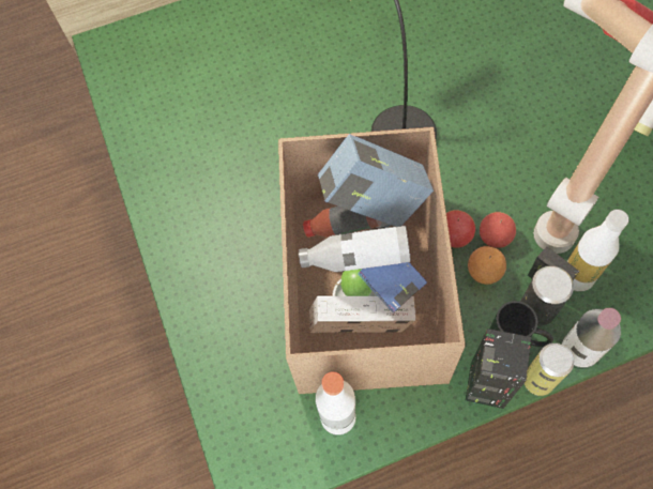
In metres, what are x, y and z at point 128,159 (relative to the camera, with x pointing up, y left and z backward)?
(0.172, 0.402, -1.464)

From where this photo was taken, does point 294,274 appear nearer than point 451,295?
No

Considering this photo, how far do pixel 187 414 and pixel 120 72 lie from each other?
999mm

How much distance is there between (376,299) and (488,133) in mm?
480

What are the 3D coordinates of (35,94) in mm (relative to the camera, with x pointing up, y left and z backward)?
(537, 1041, -2576)

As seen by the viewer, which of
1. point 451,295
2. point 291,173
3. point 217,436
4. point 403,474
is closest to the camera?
point 451,295

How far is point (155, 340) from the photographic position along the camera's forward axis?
7.088ft

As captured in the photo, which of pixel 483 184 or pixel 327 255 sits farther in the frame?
pixel 483 184

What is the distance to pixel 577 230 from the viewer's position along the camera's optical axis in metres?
1.31

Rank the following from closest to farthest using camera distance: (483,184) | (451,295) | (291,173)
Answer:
(451,295) < (291,173) < (483,184)

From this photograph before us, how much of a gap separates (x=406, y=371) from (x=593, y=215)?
50.5cm

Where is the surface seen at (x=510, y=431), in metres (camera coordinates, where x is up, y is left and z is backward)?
(-0.523, -0.512, -1.996)

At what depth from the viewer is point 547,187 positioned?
1.39 m

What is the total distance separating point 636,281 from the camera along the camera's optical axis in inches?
51.13

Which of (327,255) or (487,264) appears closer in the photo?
(327,255)

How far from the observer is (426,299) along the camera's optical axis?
1.30m

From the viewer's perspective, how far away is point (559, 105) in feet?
4.82

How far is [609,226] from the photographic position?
110.5 centimetres

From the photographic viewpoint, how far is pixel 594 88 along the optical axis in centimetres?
148.3

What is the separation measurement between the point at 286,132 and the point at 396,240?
464 millimetres

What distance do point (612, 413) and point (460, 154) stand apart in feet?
3.35

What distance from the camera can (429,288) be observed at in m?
1.31

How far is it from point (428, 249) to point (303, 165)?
0.28 meters
